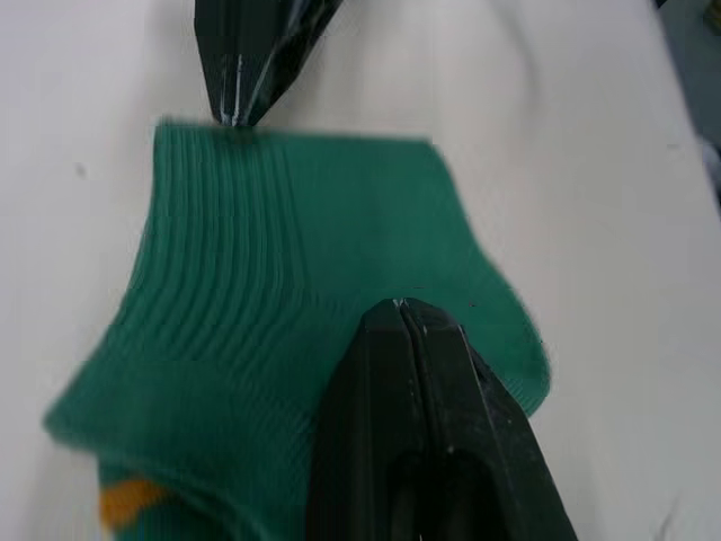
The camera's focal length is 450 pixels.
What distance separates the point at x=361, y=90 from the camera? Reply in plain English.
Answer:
Approximately 17 centimetres.
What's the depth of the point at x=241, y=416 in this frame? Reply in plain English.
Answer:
It's roughly 8 centimetres from the lens.
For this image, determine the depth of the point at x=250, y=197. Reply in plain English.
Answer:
11 centimetres or so.
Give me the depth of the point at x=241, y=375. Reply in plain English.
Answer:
8 centimetres, roughly.
